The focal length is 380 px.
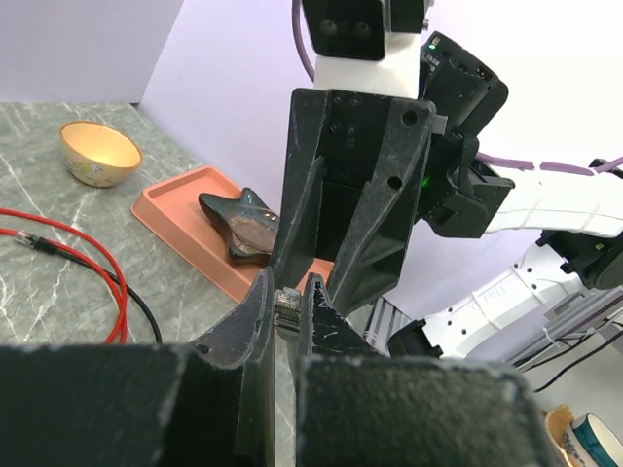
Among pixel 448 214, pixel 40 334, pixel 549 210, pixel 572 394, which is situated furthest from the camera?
pixel 572 394

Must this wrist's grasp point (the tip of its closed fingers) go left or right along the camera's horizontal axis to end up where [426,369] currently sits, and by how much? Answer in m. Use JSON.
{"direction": "right", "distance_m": 0.016}

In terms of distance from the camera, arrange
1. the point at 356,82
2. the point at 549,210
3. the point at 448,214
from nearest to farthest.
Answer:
the point at 356,82 → the point at 448,214 → the point at 549,210

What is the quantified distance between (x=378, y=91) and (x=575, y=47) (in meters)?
0.604

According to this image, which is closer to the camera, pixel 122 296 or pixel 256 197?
pixel 122 296

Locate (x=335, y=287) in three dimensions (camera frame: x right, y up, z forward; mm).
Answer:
(11, -22, 166)

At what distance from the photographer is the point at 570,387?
81.0cm

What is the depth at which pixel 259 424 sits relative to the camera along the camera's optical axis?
0.061 meters

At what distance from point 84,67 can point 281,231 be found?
0.720m

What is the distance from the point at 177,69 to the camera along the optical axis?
2.721 ft

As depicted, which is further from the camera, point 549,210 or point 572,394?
point 572,394

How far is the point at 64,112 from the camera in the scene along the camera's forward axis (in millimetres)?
678

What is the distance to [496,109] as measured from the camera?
276 mm

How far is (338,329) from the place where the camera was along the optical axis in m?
0.090

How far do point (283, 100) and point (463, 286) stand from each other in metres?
0.541

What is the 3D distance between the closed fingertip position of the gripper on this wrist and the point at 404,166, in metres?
0.080

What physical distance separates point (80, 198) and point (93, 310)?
20.0 cm

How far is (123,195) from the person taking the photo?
0.608m

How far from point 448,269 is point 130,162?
63.5cm

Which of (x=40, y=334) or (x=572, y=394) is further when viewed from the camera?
(x=572, y=394)

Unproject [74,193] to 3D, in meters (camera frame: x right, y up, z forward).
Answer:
(-0.343, 0.062, 0.549)

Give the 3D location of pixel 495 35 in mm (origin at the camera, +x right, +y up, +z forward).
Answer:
(312, 337, 633)

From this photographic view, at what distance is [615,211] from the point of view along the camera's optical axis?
0.376 m

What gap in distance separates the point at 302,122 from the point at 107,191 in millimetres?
504

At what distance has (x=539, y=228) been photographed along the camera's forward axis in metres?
0.373

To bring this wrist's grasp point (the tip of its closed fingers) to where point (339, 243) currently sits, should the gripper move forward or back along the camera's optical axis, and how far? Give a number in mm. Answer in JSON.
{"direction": "forward", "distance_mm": 82}

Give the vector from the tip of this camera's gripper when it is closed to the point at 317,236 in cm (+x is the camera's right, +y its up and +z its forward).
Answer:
(1.0, 1.7, 8.0)
